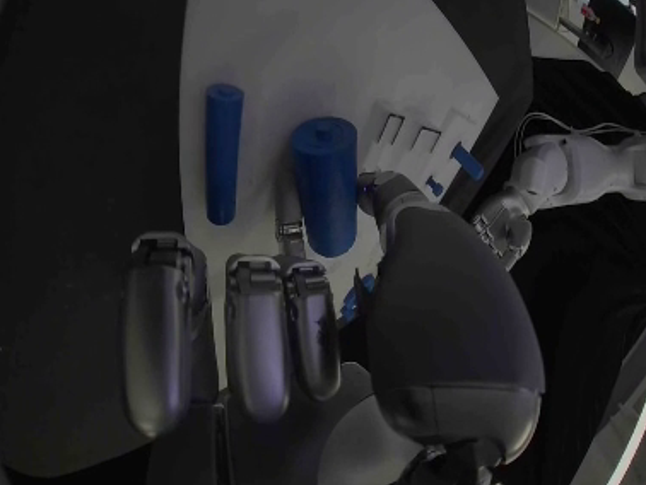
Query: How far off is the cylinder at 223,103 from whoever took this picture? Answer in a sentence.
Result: The distance from the camera to the cylinder at 223,103 is 69 millimetres.
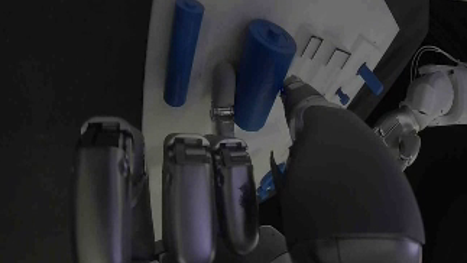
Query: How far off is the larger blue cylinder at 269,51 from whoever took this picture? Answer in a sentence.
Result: The distance from the camera to the larger blue cylinder at 269,51 is 106 millimetres.
